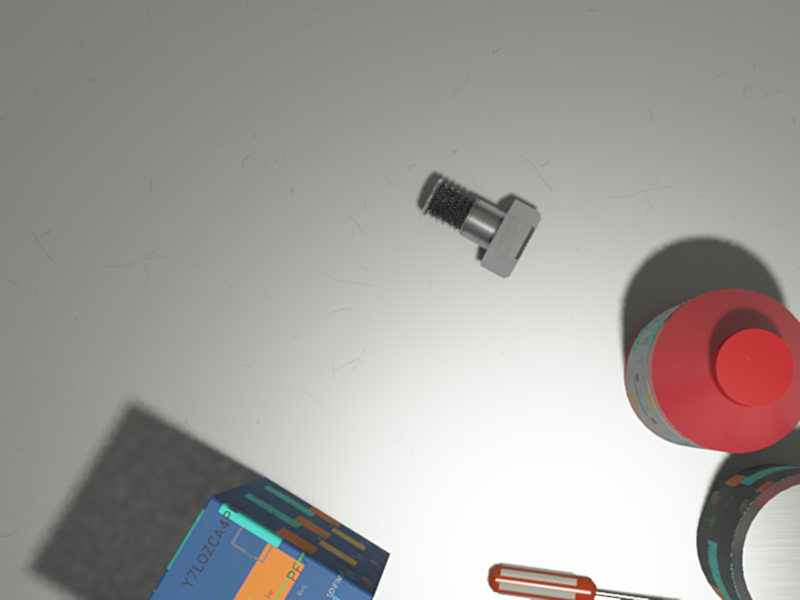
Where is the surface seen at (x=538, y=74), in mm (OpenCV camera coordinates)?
(67, -110, 839)

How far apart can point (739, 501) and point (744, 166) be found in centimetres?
17.7

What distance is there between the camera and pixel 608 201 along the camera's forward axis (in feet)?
2.735

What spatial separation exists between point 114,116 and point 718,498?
1.123 ft

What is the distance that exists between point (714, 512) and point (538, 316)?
0.126 meters

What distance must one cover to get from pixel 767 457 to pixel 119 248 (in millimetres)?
328

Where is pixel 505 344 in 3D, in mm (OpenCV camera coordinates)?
(51, 21, 831)

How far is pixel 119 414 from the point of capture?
2.734 feet

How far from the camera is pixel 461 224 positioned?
816mm

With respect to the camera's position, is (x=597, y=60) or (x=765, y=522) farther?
(x=597, y=60)

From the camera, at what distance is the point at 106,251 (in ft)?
2.751

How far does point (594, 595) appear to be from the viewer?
81.0 cm

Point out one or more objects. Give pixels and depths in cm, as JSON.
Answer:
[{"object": "screwdriver", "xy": [550, 585], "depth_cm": 80.9}, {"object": "bolt", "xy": [486, 226], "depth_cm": 80.9}]

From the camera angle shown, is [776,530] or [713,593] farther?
[713,593]

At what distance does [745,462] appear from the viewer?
824 mm

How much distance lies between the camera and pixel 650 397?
0.734 m

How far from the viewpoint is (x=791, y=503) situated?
0.713 metres
